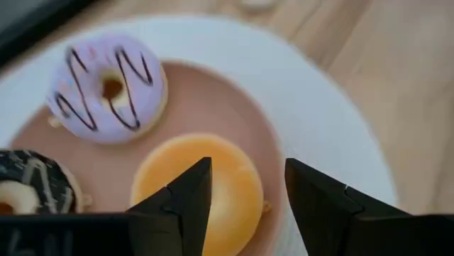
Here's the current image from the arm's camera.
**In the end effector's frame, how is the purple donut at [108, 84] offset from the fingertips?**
Measured from the fingertips in gripper coordinates, the purple donut at [108, 84] lies 4.0 inches to the left, 1.1 inches up and 3.1 inches forward.

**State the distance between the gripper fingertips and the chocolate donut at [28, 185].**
It measures 5.4 inches.

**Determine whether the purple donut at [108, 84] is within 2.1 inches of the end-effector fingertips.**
No

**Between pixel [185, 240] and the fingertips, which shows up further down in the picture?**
In the picture, pixel [185, 240] appears further down.

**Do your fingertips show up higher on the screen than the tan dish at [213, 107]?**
No.

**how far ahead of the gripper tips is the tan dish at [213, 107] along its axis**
Close to 3.6 inches.

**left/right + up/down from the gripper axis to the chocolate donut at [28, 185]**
The alignment correction needed for the chocolate donut at [28, 185] in the tool frame is 5.2 inches to the left and 0.9 inches down.

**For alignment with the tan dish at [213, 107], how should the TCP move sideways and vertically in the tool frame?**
The offset is 0.9 inches to the left and 0.3 inches up.

